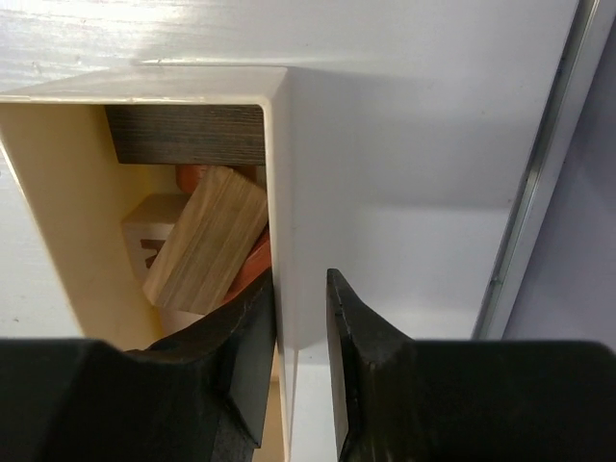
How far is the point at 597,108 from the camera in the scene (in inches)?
6.49

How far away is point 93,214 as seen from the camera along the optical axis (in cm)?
14.7

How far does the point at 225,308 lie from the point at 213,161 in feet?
0.218

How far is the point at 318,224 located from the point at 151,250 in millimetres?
78

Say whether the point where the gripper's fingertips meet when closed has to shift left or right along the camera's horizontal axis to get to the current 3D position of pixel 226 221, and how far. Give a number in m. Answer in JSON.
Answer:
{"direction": "left", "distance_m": 0.031}

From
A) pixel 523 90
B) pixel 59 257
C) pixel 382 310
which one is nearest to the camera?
pixel 59 257

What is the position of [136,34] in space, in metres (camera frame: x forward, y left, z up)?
(0.149, 0.072, 0.078)

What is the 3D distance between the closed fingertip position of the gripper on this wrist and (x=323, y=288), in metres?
0.063

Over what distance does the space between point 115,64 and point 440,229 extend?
16.4cm

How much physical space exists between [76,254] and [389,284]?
147 mm

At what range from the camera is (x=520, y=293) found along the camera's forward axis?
0.221 metres

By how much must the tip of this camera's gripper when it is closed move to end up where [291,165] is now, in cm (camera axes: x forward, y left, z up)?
(1.9, 0.6, 4.7)

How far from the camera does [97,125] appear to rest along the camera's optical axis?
0.471 ft

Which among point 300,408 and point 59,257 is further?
point 300,408

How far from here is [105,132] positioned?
0.148m

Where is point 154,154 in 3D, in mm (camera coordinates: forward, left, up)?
(144, 62, 29)

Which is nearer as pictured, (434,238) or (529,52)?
(529,52)

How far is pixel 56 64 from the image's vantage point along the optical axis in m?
0.156

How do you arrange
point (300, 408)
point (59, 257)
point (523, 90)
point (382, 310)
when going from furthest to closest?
point (300, 408) > point (382, 310) > point (523, 90) > point (59, 257)

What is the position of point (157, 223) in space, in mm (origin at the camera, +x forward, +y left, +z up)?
(162, 68, 2)

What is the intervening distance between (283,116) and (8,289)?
0.204 metres

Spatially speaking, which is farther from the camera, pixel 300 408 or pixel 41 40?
pixel 300 408

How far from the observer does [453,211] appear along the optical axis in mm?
183

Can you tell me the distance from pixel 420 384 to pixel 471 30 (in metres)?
0.154

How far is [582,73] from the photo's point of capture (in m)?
0.156

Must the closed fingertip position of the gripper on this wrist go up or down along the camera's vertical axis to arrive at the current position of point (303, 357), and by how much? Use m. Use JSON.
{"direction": "down", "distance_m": 0.062}

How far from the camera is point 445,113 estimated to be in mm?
161
